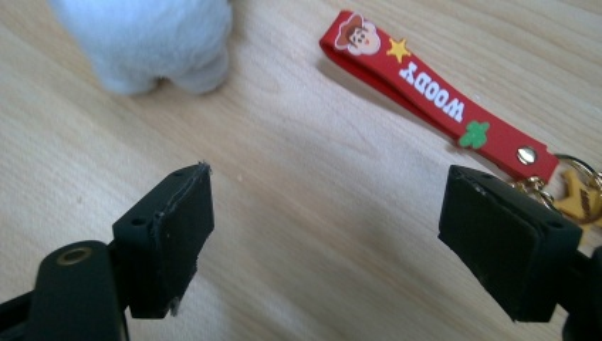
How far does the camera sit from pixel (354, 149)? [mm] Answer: 129 mm.
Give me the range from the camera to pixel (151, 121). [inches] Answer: 5.0 in.
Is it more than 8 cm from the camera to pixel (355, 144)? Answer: Yep.
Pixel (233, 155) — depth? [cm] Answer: 12.6 cm.
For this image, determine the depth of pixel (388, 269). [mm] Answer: 120 mm.
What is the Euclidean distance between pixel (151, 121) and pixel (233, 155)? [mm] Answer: 38 mm.
